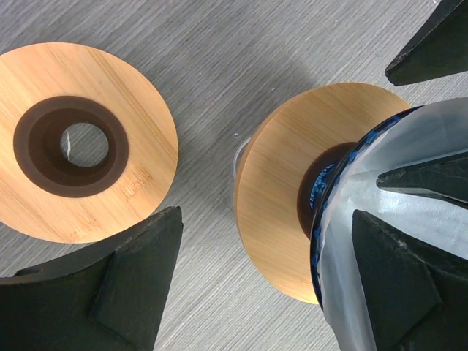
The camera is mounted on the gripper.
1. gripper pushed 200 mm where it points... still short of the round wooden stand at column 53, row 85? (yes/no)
no
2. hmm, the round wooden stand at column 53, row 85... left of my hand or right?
left
